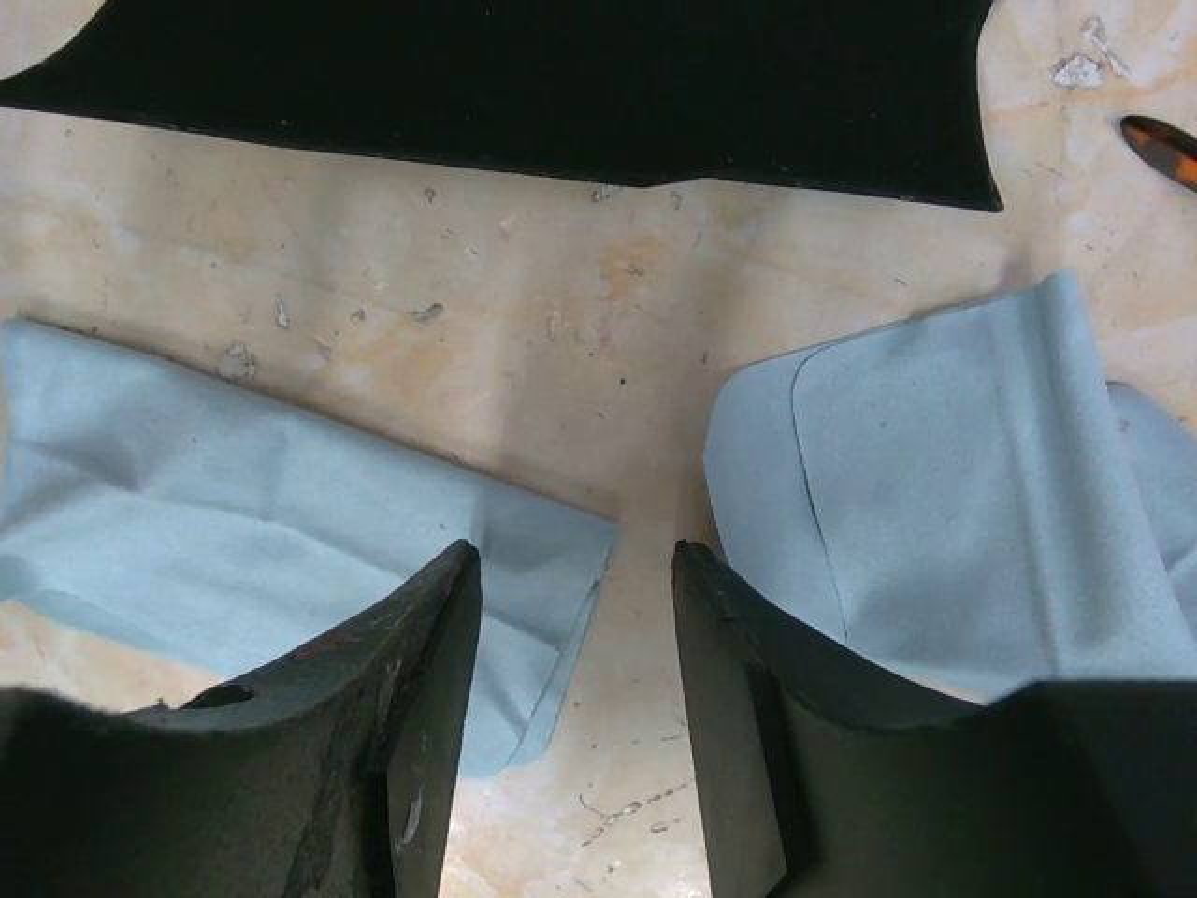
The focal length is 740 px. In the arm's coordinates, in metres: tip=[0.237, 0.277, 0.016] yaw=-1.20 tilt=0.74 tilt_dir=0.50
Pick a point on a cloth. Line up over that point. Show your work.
Cloth: pixel (201, 522)
Where the gripper would land: (582, 549)
Offset right in the image ≈ -0.085 m
Offset up in the image ≈ 0.003 m
Image right, in the arm's axes = (cos(yaw), sin(yaw)) = (cos(-1.20), sin(-1.20)) = (0.362, -0.932)
Image up, in the arm's axes = (-sin(yaw), cos(yaw)) = (0.932, 0.362)
Move = offset right * image right + offset up * image up = -0.085 * (0.362, -0.932) + 0.003 * (0.932, 0.362) = (-0.028, 0.080) m
Target = tip + move = (0.237, 0.277) + (-0.028, 0.080) = (0.209, 0.357) m
Distance to move = sqrt((-0.028)^2 + 0.080^2) = 0.085 m
Lined up to begin with (within 0.02 m)? 0.085 >= 0.02, so no
